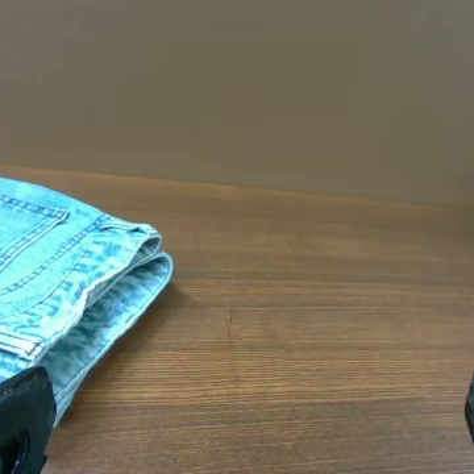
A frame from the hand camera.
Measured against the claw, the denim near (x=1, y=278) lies left.
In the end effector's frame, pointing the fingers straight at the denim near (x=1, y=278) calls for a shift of 19.4 centimeters left and 9.3 centimeters down.
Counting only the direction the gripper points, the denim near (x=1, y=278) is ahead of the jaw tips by 19.7 centimeters.
